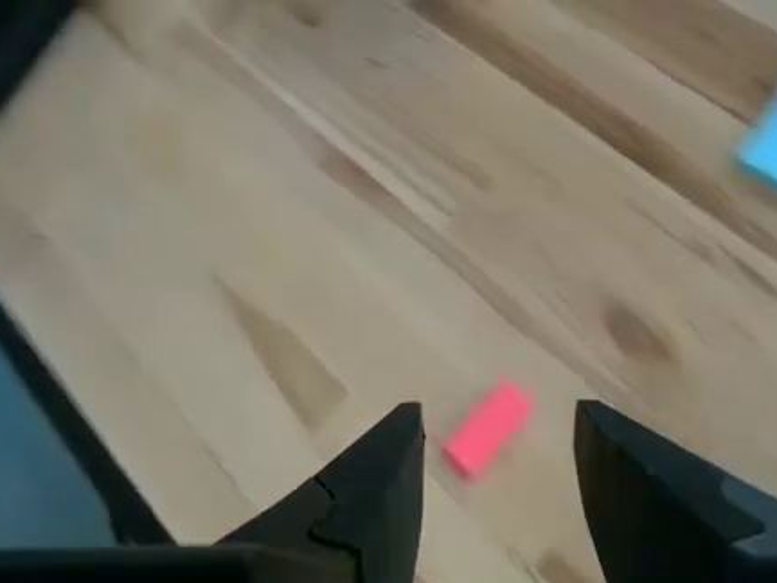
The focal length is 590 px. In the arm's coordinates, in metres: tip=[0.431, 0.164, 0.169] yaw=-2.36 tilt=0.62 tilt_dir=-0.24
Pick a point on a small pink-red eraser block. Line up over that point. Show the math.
Small pink-red eraser block: pixel (495, 421)
Going straight down, the gripper lands at: (605, 425)
Offset right in the image: about -0.050 m
Offset up in the image: about 0.001 m
Image right, in the arm's axes = (cos(yaw), sin(yaw)) = (cos(-2.36), sin(-2.36)) = (-0.710, -0.704)
Image up, in the arm's axes = (-sin(yaw), cos(yaw)) = (0.704, -0.710)
Move = offset right * image right + offset up * image up = -0.050 * (-0.710, -0.704) + 0.001 * (0.704, -0.710) = (0.036, 0.034) m
Goal = tip + move = (0.431, 0.164) + (0.036, 0.034) = (0.467, 0.198) m
Length of the move = sqrt(0.036^2 + 0.034^2) = 0.050 m
Lined up before moving (within 0.02 m)? 0.050 >= 0.02, so no
